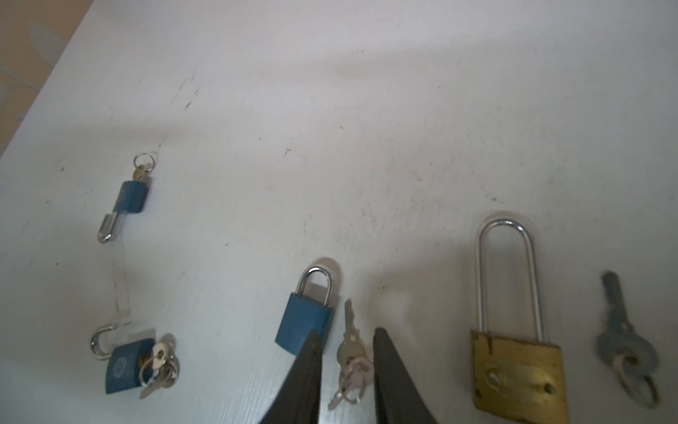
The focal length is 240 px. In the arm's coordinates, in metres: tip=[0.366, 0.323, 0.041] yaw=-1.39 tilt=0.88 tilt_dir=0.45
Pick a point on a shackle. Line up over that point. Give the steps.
Shackle: at (507, 221)
Spot straight below the gripper: (361, 333)
Gap right in the image ~ 0.074 m
Gap up in the image ~ 0.048 m
Image right, in the arm's axes = (cos(yaw), sin(yaw)) = (cos(-1.39), sin(-1.39)) = (0.180, -0.984)
Image up, in the arm's axes = (-sin(yaw), cos(yaw)) = (0.984, 0.180)
Move = gap right * image right + gap up * image up = 0.074 * (0.180, -0.984) + 0.048 * (0.984, 0.180) = (0.061, -0.064) m
Target = tip + move = (0.366, 0.323) + (0.061, -0.064) = (0.427, 0.259) m
Length of the move = sqrt(0.061**2 + (-0.064)**2) = 0.088 m
Already lined up (within 0.02 m)? 0.088 >= 0.02, so no
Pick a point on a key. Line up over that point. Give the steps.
Key: at (620, 340)
Spot straight below the gripper: (361, 333)
Gap right in the image ~ 0.102 m
Gap up in the image ~ 0.001 m
Image right, in the arm's axes = (cos(yaw), sin(yaw)) = (cos(-1.39), sin(-1.39)) = (0.180, -0.984)
Image up, in the arm's axes = (-sin(yaw), cos(yaw)) = (0.984, 0.180)
Move = gap right * image right + gap up * image up = 0.102 * (0.180, -0.984) + 0.001 * (0.984, 0.180) = (0.019, -0.100) m
Target = tip + move = (0.366, 0.323) + (0.019, -0.100) = (0.385, 0.223) m
Length of the move = sqrt(0.019**2 + (-0.100)**2) = 0.102 m
Already lined up (within 0.02 m)? 0.102 >= 0.02, so no
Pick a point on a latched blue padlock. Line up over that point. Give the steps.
Latched blue padlock: at (307, 315)
Spot straight below the gripper: (361, 333)
Gap right in the image ~ -0.025 m
Gap up in the image ~ 0.009 m
Image right, in the arm's axes = (cos(yaw), sin(yaw)) = (cos(-1.39), sin(-1.39)) = (0.180, -0.984)
Image up, in the arm's axes = (-sin(yaw), cos(yaw)) = (0.984, 0.180)
Move = gap right * image right + gap up * image up = -0.025 * (0.180, -0.984) + 0.009 * (0.984, 0.180) = (0.004, 0.026) m
Target = tip + move = (0.366, 0.323) + (0.004, 0.026) = (0.370, 0.349) m
Length of the move = sqrt(0.004**2 + 0.026**2) = 0.026 m
Already lined up (within 0.02 m)? 0.026 >= 0.02, so no
